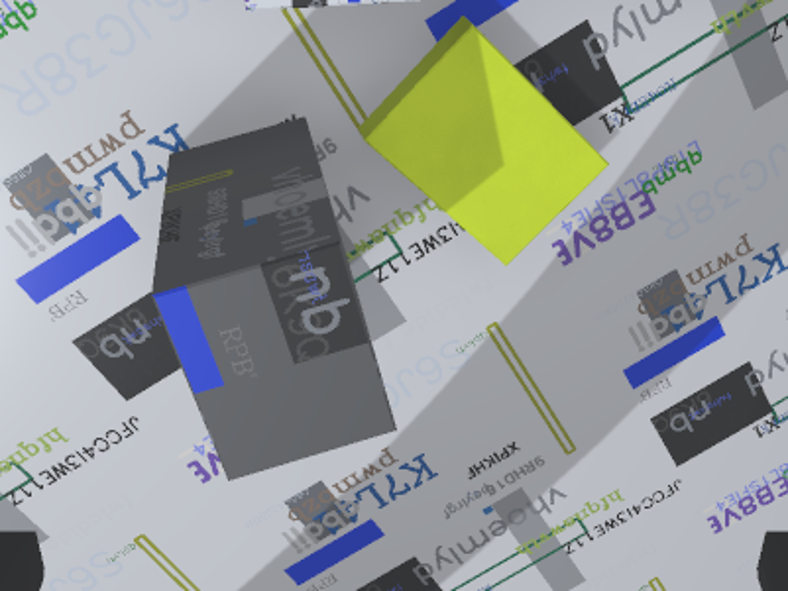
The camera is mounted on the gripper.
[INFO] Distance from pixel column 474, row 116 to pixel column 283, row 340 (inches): 5.6
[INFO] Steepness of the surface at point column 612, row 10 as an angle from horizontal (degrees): 0
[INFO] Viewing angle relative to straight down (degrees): 28
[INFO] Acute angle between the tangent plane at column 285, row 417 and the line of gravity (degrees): 90
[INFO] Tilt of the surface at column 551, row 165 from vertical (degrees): 90
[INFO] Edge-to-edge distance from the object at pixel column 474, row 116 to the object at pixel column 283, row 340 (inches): 0.8
